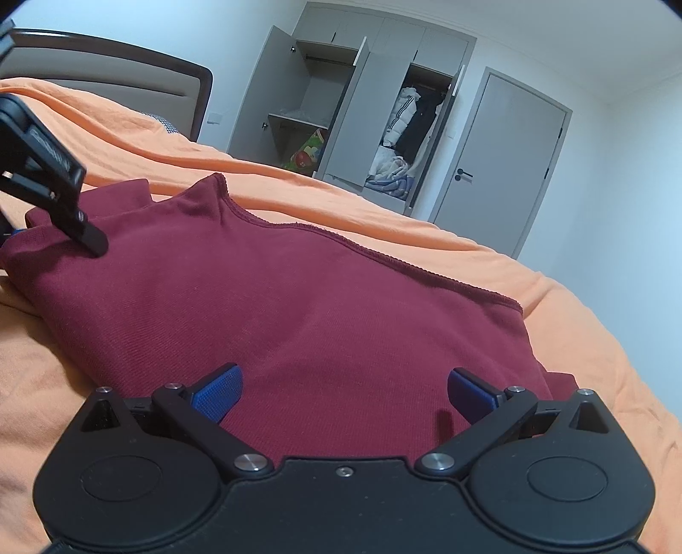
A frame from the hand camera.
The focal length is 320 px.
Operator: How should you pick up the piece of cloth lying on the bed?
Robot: Pinch it gently by an edge and lift slowly so it doesn't snag or drag the bedding.
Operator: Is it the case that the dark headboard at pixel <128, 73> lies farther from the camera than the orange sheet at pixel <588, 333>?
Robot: yes
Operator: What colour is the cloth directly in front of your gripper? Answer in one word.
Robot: Maroon
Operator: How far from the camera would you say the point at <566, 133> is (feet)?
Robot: 7 ft
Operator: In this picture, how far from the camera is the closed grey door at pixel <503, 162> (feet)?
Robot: 8 ft
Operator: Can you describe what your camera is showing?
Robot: A piece of fabric lies on a bed in front of gripper jaws, with an open wardrobe holding clothes and a closed door in the background.
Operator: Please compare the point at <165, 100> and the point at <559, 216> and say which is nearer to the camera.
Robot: the point at <165, 100>
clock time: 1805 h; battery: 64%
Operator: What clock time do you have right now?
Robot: 1805 h
